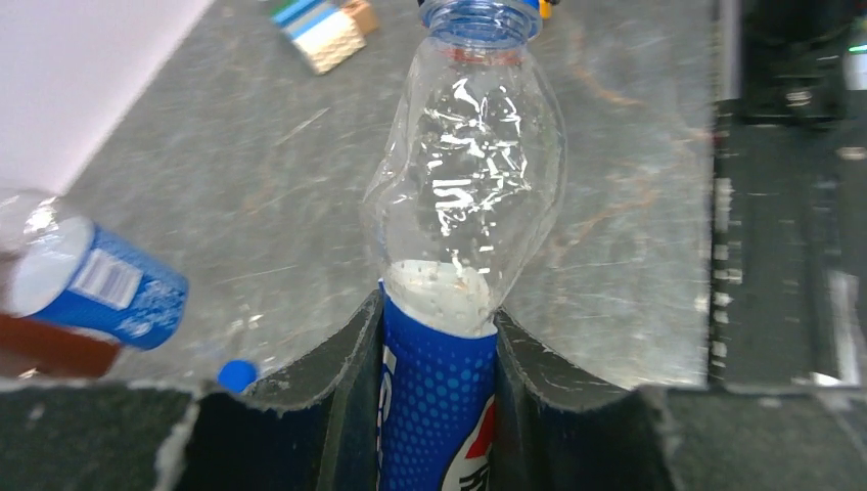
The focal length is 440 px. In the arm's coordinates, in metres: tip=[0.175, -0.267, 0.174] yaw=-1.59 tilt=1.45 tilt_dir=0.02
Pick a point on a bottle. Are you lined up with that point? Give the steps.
Bottle: at (464, 189)
Spot straight below the gripper: (516, 405)
Offset right in the picture ≈ 0.027 m, after correcting for the viewing angle (in raw pixels, the point is left of the landing spot)
Offset up in the picture ≈ -0.008 m, after correcting for the viewing angle (in raw pixels, the point is above the landing spot)
Picture right, in the arm's axes = (cos(yaw), sin(yaw)) = (cos(-1.59), sin(-1.59)) = (-0.019, -1.000)
Picture up, in the arm's axes = (-sin(yaw), cos(yaw)) = (1.000, -0.019)
Move = offset right × picture right + offset up × picture up = 0.027 × (-0.019, -1.000) + (-0.008) × (1.000, -0.019) = (-0.009, -0.027) m
Target = tip + move = (0.175, -0.267) + (-0.009, -0.027) = (0.166, -0.294) m
Distance to move = √((-0.009)² + (-0.027)²) = 0.028 m
Lined up (within 0.02 m)? 0.028 ≥ 0.02, so no
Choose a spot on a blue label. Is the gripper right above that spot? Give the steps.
Blue label: at (122, 299)
Spot straight below the gripper: (516, 405)
Offset right in the picture ≈ -0.215 m
Offset up in the picture ≈ 0.053 m
Picture right, in the arm's axes = (cos(yaw), sin(yaw)) = (cos(-1.59), sin(-1.59)) = (-0.019, -1.000)
Picture up, in the arm's axes = (-sin(yaw), cos(yaw)) = (1.000, -0.019)
Move = offset right × picture right + offset up × picture up = -0.215 × (-0.019, -1.000) + 0.053 × (1.000, -0.019) = (0.057, 0.214) m
Target = tip + move = (0.175, -0.267) + (0.057, 0.214) = (0.232, -0.053) m
Distance to move = √(0.057² + 0.214²) = 0.221 m
Lined up (within 0.02 m)? 0.221 ≥ 0.02, so no
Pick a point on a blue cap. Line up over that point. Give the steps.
Blue cap: at (239, 373)
Spot straight below the gripper: (516, 405)
Offset right in the picture ≈ -0.204 m
Offset up in the picture ≈ 0.034 m
Picture right, in the arm's axes = (cos(yaw), sin(yaw)) = (cos(-1.59), sin(-1.59)) = (-0.019, -1.000)
Picture up, in the arm's axes = (-sin(yaw), cos(yaw)) = (1.000, -0.019)
Move = offset right × picture right + offset up × picture up = -0.204 × (-0.019, -1.000) + 0.034 × (1.000, -0.019) = (0.038, 0.203) m
Target = tip + move = (0.175, -0.267) + (0.038, 0.203) = (0.213, -0.064) m
Distance to move = √(0.038² + 0.203²) = 0.207 m
Lined up to begin with (within 0.02 m)? 0.207 ≥ 0.02, so no
